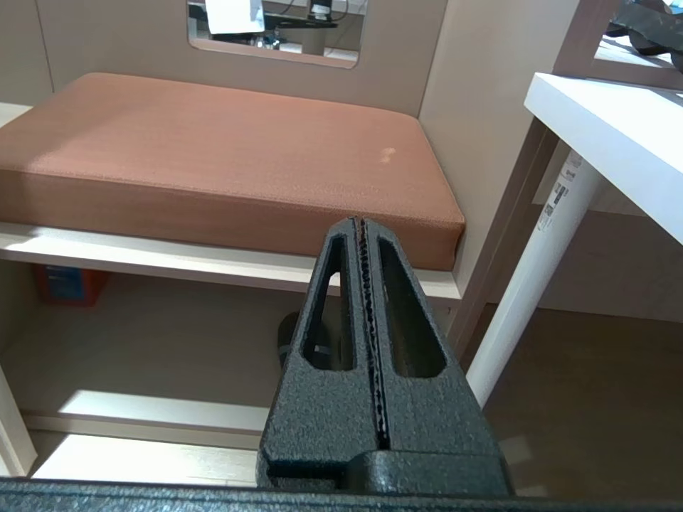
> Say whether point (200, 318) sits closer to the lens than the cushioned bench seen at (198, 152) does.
No
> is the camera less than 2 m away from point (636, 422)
Yes
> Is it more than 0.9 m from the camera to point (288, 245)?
No
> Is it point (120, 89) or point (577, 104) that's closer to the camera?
Point (577, 104)
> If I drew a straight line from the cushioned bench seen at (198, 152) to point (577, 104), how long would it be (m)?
~0.483 m
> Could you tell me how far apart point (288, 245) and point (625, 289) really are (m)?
~1.095 m
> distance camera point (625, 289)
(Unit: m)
~1.301 m
